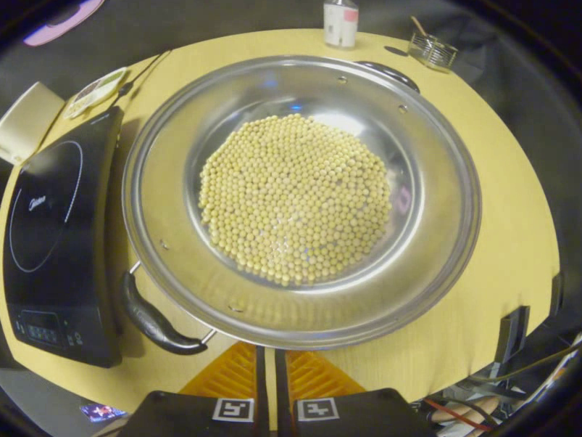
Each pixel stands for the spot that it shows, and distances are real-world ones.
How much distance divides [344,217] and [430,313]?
5.59 inches

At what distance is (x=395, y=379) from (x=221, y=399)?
0.200m

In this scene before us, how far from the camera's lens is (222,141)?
0.739 ft

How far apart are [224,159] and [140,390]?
0.315m

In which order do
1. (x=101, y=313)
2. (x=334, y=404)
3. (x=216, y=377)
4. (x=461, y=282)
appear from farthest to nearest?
(x=461, y=282), (x=101, y=313), (x=216, y=377), (x=334, y=404)

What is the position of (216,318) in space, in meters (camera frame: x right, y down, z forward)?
(-0.045, 0.069, 0.126)

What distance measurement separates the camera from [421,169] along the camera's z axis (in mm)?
192

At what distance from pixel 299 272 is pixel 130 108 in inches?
15.93

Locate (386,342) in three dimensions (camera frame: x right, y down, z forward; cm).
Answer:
(9.4, 12.7, 17.7)

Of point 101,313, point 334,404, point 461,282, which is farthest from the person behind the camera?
point 461,282

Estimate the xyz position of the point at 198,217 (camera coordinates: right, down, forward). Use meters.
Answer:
(-0.085, -0.002, 0.203)

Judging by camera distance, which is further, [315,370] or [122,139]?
[122,139]

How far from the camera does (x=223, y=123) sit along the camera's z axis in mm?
222

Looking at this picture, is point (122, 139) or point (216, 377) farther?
point (122, 139)

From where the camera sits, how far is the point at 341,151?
0.220m

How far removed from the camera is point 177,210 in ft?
0.626

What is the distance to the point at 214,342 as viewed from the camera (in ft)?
0.590

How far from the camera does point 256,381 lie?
8.0 cm

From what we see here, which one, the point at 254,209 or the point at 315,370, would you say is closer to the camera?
the point at 315,370

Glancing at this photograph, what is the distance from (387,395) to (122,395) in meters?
0.312

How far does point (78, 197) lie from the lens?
0.578ft

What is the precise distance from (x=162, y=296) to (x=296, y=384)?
6.88 inches

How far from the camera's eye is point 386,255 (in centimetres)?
18.8
